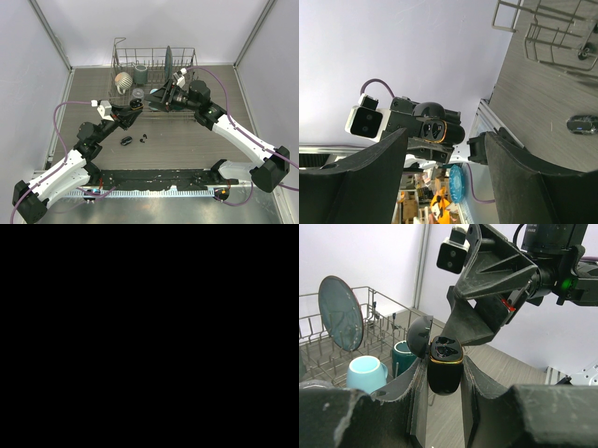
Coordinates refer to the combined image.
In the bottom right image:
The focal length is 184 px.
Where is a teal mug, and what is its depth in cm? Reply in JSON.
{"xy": [402, 354], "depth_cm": 44.0}
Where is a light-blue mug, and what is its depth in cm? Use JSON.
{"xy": [367, 371], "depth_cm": 34.7}
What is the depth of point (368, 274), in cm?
69.6
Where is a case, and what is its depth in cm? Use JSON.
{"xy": [444, 368], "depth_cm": 11.1}
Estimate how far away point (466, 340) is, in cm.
20.7
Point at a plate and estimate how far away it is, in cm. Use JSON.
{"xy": [340, 312], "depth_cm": 49.2}
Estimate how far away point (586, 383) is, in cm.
41.0
